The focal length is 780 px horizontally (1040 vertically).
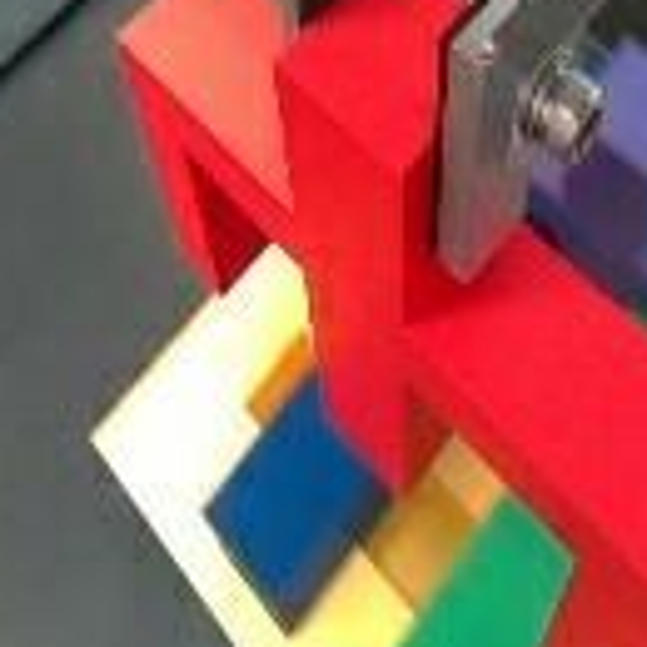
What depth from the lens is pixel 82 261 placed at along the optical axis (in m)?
0.404

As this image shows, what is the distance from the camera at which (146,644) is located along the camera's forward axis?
322 mm

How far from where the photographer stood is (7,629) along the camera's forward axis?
33.4cm

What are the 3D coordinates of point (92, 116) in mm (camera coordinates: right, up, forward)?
(-130, 87, 443)

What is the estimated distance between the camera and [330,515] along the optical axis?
0.246 metres

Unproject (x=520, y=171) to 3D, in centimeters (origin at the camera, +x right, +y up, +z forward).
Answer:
(3.3, 1.9, 13.1)

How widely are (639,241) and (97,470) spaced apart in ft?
0.798

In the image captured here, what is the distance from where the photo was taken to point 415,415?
0.185 m

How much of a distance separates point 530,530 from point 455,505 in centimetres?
6.0

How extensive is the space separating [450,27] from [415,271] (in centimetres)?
3.9

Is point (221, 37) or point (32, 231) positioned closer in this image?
point (221, 37)

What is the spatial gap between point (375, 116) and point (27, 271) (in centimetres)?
32.1

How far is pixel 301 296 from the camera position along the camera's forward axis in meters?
0.313

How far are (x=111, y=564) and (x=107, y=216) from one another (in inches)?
5.65

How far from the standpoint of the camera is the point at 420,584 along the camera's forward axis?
0.935ft

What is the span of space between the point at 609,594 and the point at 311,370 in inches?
5.54

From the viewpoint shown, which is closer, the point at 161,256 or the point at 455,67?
the point at 455,67

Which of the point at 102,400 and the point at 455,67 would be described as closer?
the point at 455,67

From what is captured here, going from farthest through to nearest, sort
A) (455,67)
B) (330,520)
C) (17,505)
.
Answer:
(17,505)
(330,520)
(455,67)

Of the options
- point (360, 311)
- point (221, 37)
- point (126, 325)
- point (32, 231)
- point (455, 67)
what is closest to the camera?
point (455, 67)

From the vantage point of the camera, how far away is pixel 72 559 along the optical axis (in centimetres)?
34.2

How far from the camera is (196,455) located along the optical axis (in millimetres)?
292

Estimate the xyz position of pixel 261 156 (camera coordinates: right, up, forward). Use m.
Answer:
(-0.014, 0.028, 0.173)
